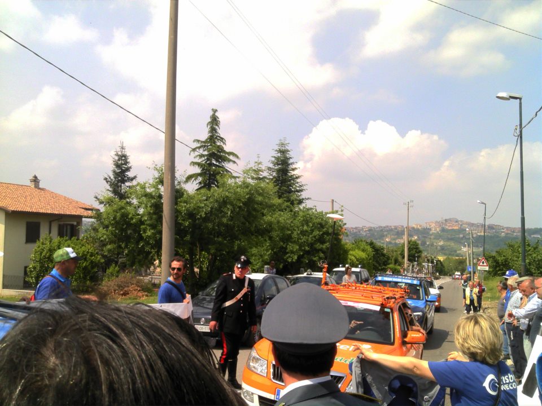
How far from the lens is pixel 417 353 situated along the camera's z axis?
6277 millimetres

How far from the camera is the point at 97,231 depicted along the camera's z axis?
1452 centimetres

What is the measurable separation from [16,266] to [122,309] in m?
33.2

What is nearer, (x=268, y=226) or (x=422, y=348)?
(x=422, y=348)

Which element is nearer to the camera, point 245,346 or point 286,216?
point 245,346

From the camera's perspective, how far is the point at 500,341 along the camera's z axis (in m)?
2.81

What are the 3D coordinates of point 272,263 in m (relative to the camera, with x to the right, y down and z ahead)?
(0.07, 3.09, 21.39)

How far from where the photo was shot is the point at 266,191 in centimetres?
1695

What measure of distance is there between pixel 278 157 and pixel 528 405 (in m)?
46.4

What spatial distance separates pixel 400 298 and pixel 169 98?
6.29 metres

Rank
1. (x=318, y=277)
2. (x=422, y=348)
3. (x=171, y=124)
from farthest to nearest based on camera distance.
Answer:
(x=318, y=277), (x=171, y=124), (x=422, y=348)

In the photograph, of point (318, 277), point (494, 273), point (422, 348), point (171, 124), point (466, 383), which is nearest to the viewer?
point (466, 383)

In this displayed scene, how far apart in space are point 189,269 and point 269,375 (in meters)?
10.8

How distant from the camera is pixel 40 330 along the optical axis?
823 millimetres

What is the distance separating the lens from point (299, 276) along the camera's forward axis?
55.0ft

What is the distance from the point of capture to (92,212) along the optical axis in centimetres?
1475

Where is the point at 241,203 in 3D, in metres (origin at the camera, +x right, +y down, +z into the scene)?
(-1.08, 0.03, 15.23)

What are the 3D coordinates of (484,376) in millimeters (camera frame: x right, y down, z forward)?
(1391, 1136, 2740)

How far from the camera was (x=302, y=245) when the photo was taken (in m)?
27.1

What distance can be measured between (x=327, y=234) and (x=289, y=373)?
27.7m

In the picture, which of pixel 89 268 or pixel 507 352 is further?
pixel 89 268

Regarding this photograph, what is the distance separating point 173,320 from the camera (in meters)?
0.93

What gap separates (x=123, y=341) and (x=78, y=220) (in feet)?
122
